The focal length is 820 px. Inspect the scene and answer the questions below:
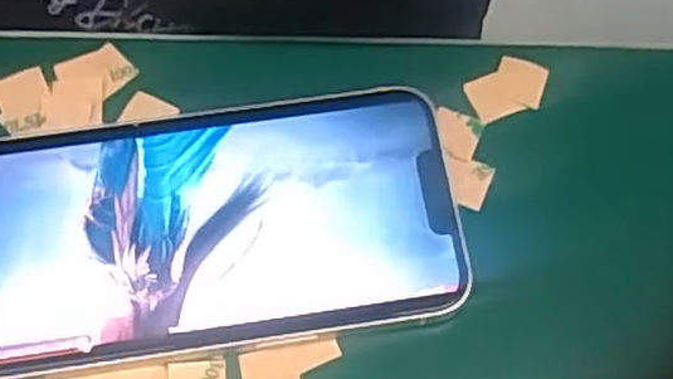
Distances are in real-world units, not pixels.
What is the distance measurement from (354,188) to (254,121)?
0.036 m

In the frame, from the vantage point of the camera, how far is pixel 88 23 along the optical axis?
0.283 meters

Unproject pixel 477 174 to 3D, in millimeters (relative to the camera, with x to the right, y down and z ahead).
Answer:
(42, -4, 245)

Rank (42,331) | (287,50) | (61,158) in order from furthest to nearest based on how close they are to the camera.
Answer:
(287,50)
(61,158)
(42,331)

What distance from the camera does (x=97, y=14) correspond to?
0.281 m

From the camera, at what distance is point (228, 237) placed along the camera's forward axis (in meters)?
0.225

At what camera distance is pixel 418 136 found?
9.41 inches

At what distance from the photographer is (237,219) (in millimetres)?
228

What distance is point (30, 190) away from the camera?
233 mm

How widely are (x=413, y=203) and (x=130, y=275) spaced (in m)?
0.080

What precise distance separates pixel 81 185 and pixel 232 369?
67 millimetres

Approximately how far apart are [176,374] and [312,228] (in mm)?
54

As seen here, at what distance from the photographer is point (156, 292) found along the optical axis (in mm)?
219

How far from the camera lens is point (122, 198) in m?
0.231

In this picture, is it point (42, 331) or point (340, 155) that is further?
point (340, 155)

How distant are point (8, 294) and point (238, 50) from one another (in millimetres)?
115

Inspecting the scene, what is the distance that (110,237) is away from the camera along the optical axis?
226 mm

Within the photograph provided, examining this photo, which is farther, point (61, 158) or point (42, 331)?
point (61, 158)

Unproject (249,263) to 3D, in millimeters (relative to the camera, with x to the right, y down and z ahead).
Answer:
(-24, 20, 223)

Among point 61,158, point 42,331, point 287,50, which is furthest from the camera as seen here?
point 287,50

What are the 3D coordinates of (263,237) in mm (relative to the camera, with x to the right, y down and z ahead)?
(-20, 13, 226)

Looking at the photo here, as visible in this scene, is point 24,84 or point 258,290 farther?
point 24,84

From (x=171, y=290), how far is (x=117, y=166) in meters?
0.041
